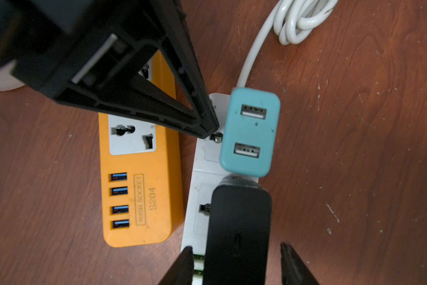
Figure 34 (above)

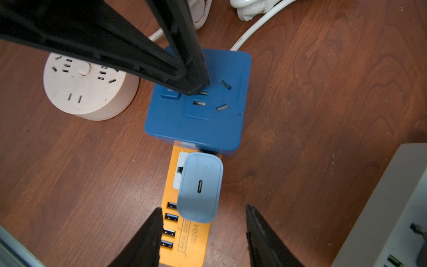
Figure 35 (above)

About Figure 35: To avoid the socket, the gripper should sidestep right.
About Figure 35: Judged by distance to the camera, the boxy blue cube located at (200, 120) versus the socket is closer.
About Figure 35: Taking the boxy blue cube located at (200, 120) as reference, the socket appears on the left side in the photo.
